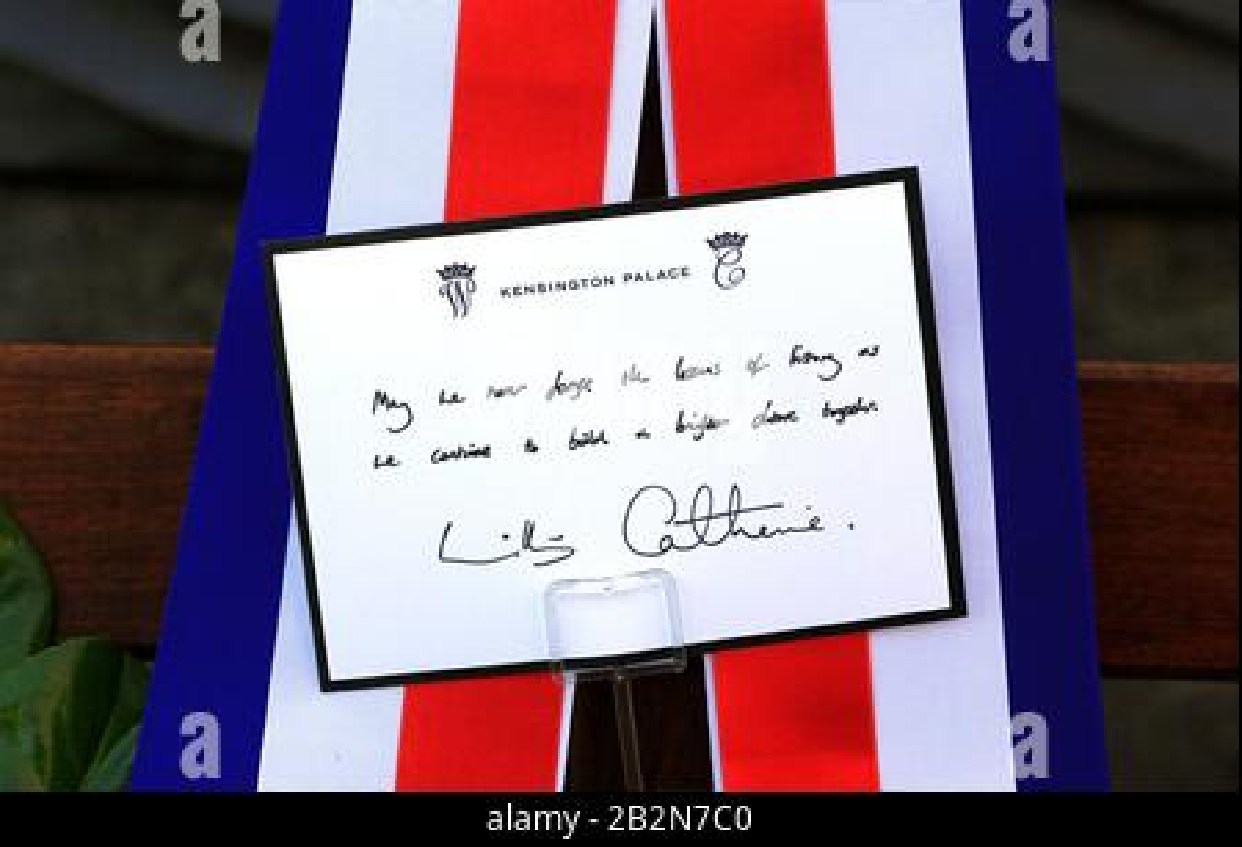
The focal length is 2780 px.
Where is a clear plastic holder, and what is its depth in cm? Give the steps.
Position in the image: (616, 641)
Opposite edges: (605, 578), (641, 787)
Apparent span = sqrt((641 - 605)^2 + (787 - 578)^2) = 212 px
Real span: about 5.0 cm
Distance from the camera = focal length * real span / apparent span = 2780 * 5.0 / 212 = 65.6 cm
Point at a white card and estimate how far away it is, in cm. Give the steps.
Position in the image: (616, 426)
Opposite edges: (291, 459), (937, 393)
Apparent span = sqrt((937 - 291)^2 + (459 - 393)^2) = 649 px
Real span: about 15.3 cm
Distance from the camera = focal length * real span / apparent span = 2780 * 15.3 / 649 = 65.5 cm
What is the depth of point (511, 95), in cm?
66.8
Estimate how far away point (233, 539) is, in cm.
66.5
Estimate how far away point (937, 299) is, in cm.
66.4
